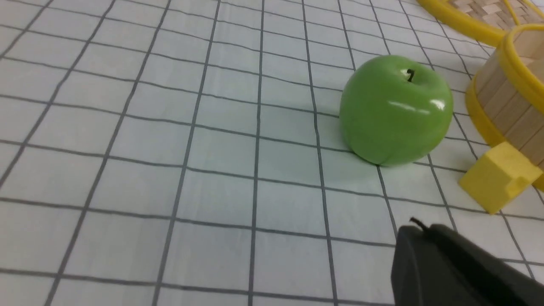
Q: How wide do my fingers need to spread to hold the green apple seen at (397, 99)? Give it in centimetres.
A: approximately 7.7 centimetres
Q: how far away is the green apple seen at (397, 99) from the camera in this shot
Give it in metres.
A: approximately 0.254 metres
